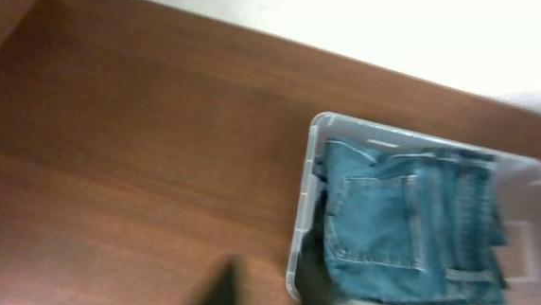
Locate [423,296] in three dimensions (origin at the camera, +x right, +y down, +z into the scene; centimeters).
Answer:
(21.3, 20.0, 42.0)

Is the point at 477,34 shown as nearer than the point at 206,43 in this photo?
Yes

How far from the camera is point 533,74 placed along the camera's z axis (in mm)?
613

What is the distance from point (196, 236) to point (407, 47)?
0.56 meters

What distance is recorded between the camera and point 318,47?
2.297ft

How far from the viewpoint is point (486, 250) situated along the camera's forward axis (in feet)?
1.47

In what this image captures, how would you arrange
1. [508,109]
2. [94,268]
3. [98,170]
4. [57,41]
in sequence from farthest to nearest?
[508,109], [57,41], [98,170], [94,268]

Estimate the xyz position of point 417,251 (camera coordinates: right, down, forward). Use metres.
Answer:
(0.212, 0.143, 0.437)

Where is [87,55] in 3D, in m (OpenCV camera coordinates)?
(-0.374, -0.198, 0.628)

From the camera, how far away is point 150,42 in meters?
0.66

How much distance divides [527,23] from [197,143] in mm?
616

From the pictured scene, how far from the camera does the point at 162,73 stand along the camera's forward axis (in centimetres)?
63.1

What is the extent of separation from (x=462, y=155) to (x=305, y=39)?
40.1 centimetres

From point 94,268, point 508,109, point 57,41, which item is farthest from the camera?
point 508,109

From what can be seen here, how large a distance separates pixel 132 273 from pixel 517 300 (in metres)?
0.60

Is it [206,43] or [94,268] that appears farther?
[206,43]

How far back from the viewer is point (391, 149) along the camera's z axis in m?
0.51

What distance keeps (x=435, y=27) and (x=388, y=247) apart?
0.42 metres

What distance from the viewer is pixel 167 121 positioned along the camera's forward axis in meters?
0.59

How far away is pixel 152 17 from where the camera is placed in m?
0.68

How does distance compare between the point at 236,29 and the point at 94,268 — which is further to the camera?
the point at 236,29

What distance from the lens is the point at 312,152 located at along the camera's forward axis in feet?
1.48

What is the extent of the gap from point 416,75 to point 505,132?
228 mm
